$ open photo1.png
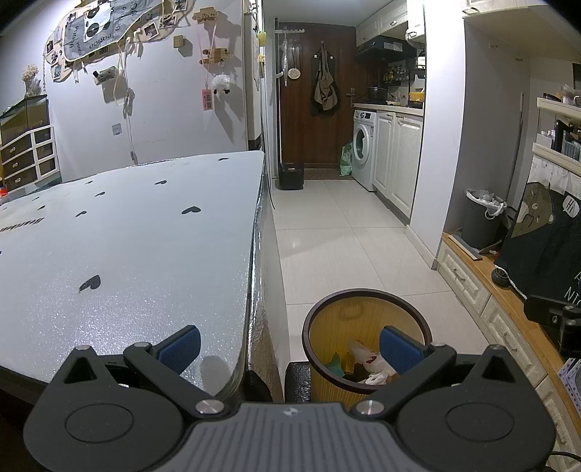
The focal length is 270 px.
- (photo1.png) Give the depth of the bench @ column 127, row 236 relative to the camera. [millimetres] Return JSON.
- {"value_mm": 299}
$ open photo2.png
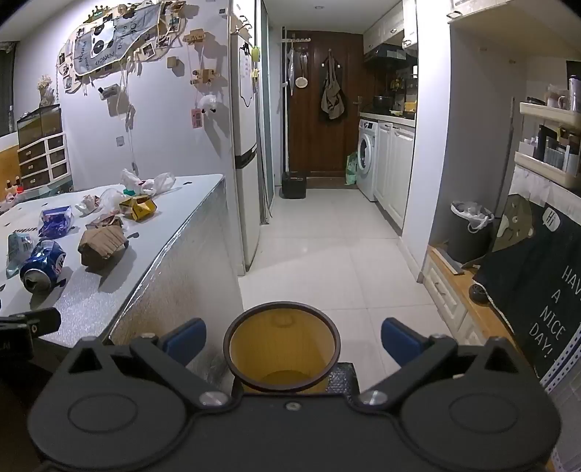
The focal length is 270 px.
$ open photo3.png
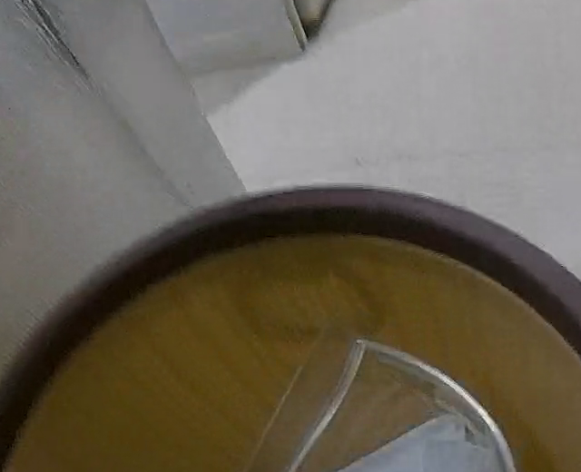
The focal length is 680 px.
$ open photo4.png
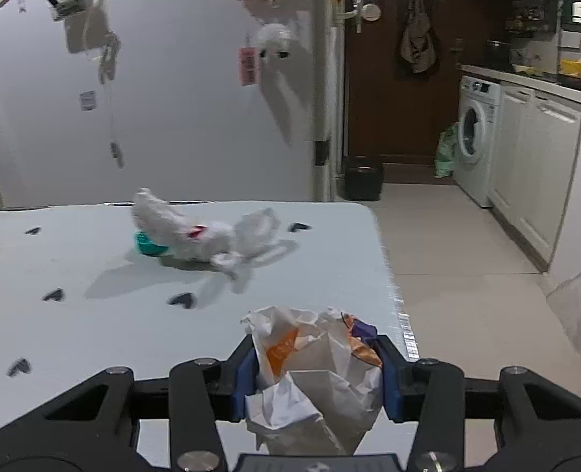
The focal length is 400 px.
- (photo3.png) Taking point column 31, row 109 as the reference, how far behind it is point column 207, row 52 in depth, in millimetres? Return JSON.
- {"value_mm": 900}
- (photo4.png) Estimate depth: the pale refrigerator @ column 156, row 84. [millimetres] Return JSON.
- {"value_mm": 1045}
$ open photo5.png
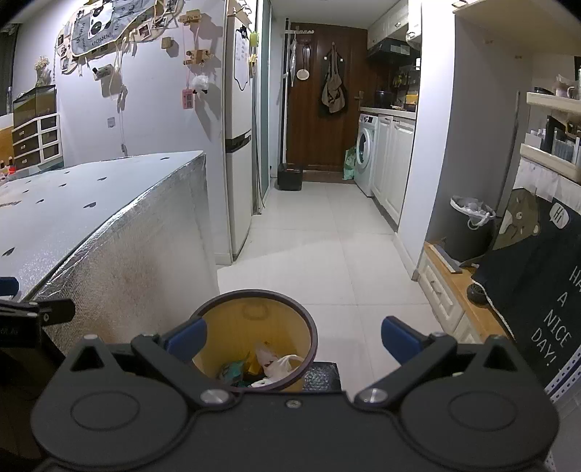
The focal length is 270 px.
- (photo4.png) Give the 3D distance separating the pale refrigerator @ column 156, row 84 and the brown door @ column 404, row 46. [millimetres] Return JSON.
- {"value_mm": 2387}
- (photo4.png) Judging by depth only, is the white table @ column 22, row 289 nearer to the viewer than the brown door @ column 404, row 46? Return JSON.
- {"value": true}
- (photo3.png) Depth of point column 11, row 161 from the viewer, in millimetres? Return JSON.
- {"value_mm": 342}
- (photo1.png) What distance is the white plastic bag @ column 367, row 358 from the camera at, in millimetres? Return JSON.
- {"value_mm": 580}
